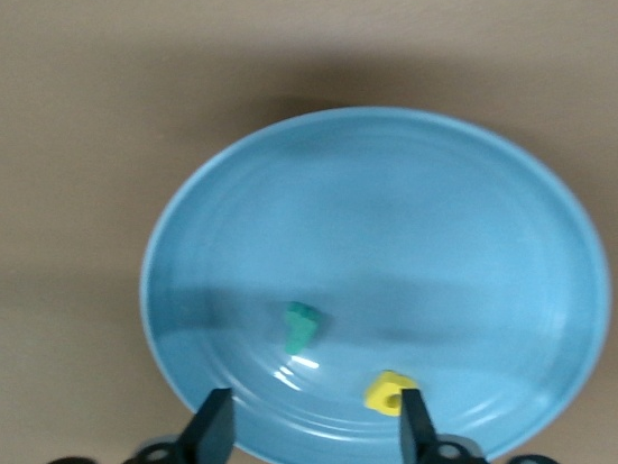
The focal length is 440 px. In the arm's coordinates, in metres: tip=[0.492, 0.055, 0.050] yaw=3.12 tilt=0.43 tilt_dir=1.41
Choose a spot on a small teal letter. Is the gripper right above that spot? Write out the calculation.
Small teal letter: at (303, 325)
Where the gripper would land: (328, 317)
Offset right in the image ≈ -0.011 m
Offset up in the image ≈ 0.001 m
Image right, in the arm's axes = (cos(yaw), sin(yaw)) = (cos(3.12), sin(3.12)) = (-1.000, 0.022)
Image up, in the arm's axes = (-sin(yaw), cos(yaw)) = (-0.022, -1.000)
Move = offset right * image right + offset up * image up = -0.011 * (-1.000, 0.022) + 0.001 * (-0.022, -1.000) = (0.011, -0.001) m
Target = tip + move = (0.492, 0.055) + (0.011, -0.001) = (0.503, 0.054) m
Distance to move = sqrt(0.011^2 + (-0.001)^2) = 0.011 m
Lined up (within 0.02 m)? 0.011 < 0.02, so yes
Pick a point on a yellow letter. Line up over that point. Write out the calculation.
Yellow letter: at (390, 392)
Where the gripper would land: (328, 317)
Offset right in the image ≈ 0.032 m
Offset up in the image ≈ -0.042 m
Image right, in the arm's axes = (cos(yaw), sin(yaw)) = (cos(3.12), sin(3.12)) = (-1.000, 0.022)
Image up, in the arm's axes = (-sin(yaw), cos(yaw)) = (-0.022, -1.000)
Move = offset right * image right + offset up * image up = 0.032 * (-1.000, 0.022) + (-0.042) * (-0.022, -1.000) = (-0.031, 0.043) m
Target = tip + move = (0.492, 0.055) + (-0.031, 0.043) = (0.461, 0.098) m
Distance to move = sqrt((-0.031)^2 + 0.043^2) = 0.053 m
Lined up to begin with (within 0.02 m)? 0.053 >= 0.02, so no
